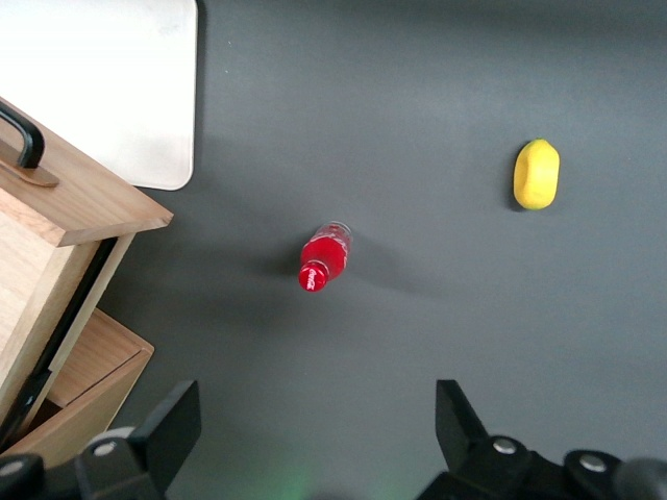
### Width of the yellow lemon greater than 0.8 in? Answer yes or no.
yes

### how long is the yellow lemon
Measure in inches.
3.4 in

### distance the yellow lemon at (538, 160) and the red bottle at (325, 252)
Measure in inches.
11.1 in

